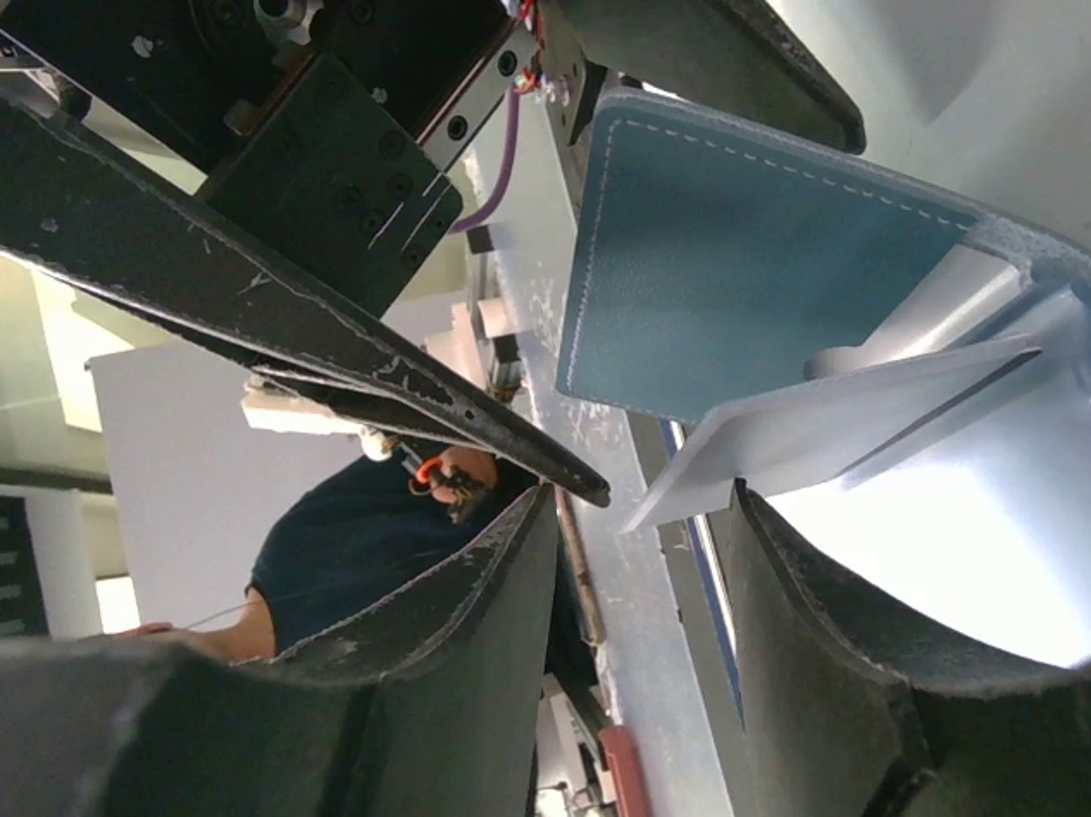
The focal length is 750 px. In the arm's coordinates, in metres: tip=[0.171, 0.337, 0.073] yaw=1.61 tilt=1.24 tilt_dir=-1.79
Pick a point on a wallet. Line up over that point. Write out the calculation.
Wallet: pixel (762, 242)
Going straight down, the gripper lands at: (771, 466)
Gap right in the picture ~ 0.002 m
Gap up in the picture ~ 0.053 m
Picture right, in the arm's axes = (cos(yaw), sin(yaw)) = (cos(1.61), sin(1.61)) = (-0.039, 0.999)
Picture up, in the arm's axes = (-sin(yaw), cos(yaw)) = (-0.999, -0.039)
Move = gap right * picture right + gap up * picture up = 0.002 * (-0.039, 0.999) + 0.053 * (-0.999, -0.039) = (-0.053, 0.000) m
Target = tip + move = (0.171, 0.337) + (-0.053, 0.000) = (0.118, 0.337) m
Distance to move = sqrt((-0.053)**2 + 0.000**2) = 0.053 m
Lined up already (within 0.02 m)? 0.053 >= 0.02, so no
